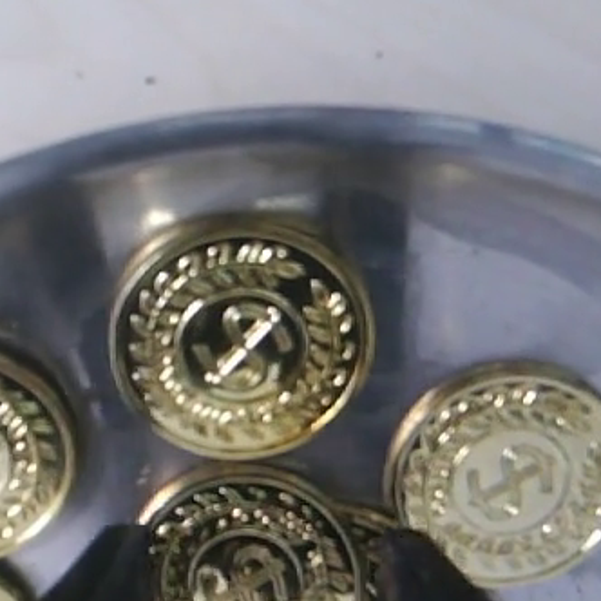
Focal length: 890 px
- narrower than 0.07 meters, the gold coin @ 241,330?
- Yes
- how far the silver plate @ 504,241 from the gold coin @ 241,330
- Approximately 0.036 meters
- At what distance from the camera does the silver plate appear?
- Approximately 0.117 meters
